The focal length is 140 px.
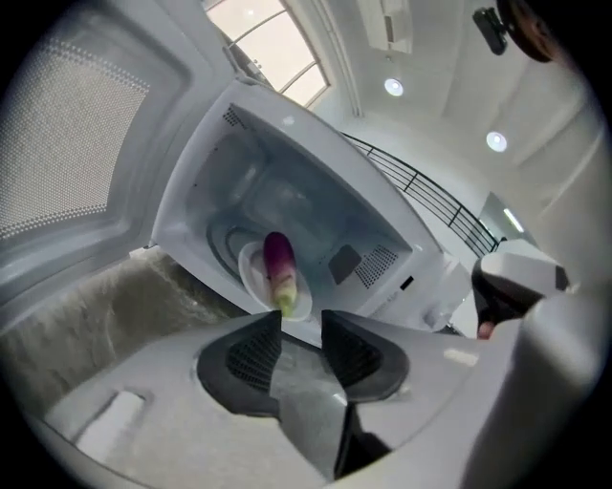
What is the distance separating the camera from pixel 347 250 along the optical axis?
12.54 inches

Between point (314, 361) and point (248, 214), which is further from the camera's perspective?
point (248, 214)

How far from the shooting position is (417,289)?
6.08 inches

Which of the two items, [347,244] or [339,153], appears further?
[347,244]

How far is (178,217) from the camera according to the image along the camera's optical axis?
0.16m

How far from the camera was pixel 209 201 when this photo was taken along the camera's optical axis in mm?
242

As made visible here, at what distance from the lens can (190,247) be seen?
0.15 m

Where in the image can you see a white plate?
[251,278]

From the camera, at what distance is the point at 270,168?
363 mm

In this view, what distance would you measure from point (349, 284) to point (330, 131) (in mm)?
224

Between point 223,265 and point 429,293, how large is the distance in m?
0.27

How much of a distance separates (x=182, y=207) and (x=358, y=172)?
0.23m

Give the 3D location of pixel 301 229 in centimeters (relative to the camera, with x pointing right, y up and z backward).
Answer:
(-0.8, 4.2, -42.4)

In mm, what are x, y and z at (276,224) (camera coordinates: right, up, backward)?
(-80, 56, -417)

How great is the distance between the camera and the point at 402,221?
0.15 m

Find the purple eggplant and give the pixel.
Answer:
(278, 270)

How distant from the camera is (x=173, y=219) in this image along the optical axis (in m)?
0.15

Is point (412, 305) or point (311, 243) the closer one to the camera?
point (412, 305)

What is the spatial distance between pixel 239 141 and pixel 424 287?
1.110 ft
